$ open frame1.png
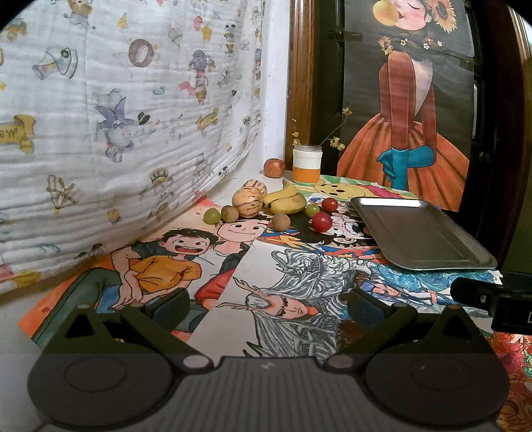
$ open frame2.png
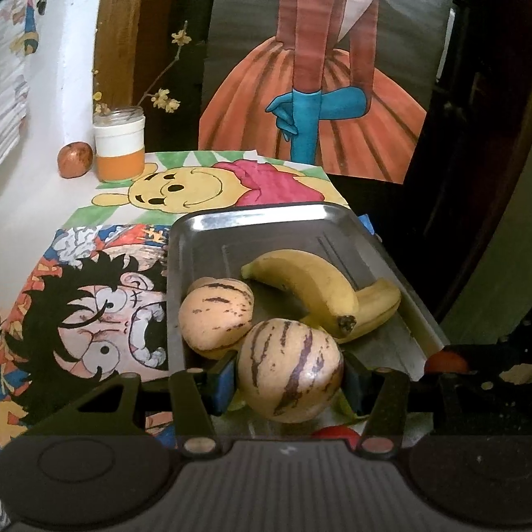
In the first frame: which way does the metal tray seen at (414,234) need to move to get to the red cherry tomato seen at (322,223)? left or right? left
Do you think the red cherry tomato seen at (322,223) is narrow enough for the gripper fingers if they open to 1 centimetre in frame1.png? nope
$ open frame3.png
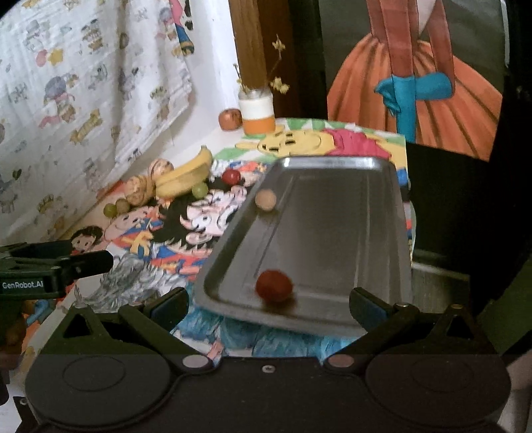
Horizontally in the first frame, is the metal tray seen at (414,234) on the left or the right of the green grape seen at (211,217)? right
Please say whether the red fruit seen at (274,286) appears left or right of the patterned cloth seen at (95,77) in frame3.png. right
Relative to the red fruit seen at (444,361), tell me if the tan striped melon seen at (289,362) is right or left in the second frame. left
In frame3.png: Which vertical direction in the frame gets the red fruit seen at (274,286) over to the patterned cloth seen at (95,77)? up
